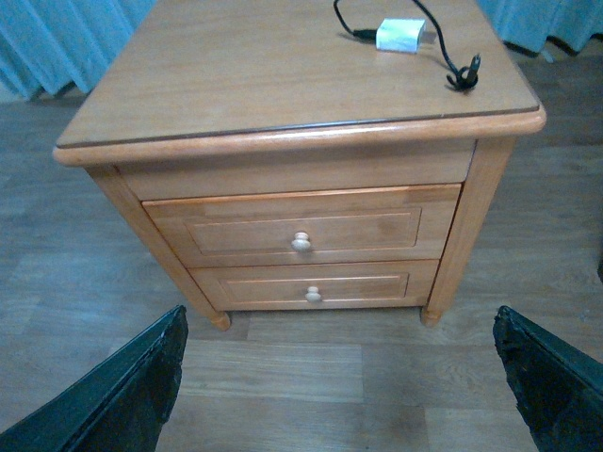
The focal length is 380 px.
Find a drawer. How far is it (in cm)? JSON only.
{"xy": [399, 223], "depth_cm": 45.7}
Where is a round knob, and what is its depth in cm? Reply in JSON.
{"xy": [300, 244], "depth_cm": 46.6}
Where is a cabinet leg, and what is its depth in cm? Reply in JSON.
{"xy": [430, 317], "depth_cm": 68.0}
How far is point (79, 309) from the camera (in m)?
0.848
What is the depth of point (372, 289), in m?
0.596
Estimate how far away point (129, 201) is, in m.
0.443
